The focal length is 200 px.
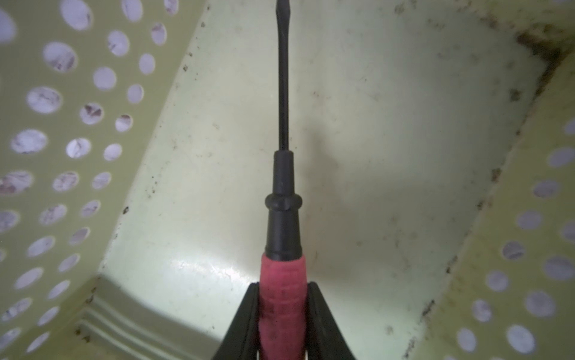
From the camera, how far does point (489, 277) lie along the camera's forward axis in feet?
0.316

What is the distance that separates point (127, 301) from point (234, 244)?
0.251 ft

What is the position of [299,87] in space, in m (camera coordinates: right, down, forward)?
(0.009, -0.048, 0.116)

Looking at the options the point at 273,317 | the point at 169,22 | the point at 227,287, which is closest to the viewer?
the point at 273,317

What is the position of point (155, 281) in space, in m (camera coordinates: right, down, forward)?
(-0.079, 0.060, 0.124)

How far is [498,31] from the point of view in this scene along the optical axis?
0.109m

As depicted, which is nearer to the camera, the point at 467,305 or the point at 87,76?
the point at 87,76

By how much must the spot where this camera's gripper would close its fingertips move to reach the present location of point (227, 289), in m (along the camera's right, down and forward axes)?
(-0.033, 0.012, 0.028)

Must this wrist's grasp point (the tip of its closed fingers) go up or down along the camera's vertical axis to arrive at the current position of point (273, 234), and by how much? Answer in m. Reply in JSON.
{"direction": "up", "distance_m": 0.028}

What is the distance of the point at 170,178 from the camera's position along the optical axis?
12.1cm

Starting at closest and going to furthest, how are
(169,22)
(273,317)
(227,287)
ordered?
(273,317) → (169,22) → (227,287)

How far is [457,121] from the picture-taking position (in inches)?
4.39

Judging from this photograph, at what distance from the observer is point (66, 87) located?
0.241 ft

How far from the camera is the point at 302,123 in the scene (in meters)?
0.116

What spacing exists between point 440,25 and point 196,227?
0.175 m

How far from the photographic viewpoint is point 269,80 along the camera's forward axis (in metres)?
0.116

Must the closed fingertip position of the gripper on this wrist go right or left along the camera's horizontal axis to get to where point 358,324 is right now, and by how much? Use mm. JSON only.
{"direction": "right", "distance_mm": 45}

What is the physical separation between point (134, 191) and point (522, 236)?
20.3 cm

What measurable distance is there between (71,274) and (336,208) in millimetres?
148

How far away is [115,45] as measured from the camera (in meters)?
0.082

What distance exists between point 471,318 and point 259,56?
0.167 metres

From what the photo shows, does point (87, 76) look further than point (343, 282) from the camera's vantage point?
No

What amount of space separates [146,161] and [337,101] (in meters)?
0.118

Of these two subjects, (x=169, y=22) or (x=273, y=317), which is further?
(x=169, y=22)

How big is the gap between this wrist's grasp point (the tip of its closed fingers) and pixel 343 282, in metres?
0.044

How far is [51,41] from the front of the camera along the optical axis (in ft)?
0.213

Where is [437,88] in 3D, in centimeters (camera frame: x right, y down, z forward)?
(8.5, -4.7, 11.2)
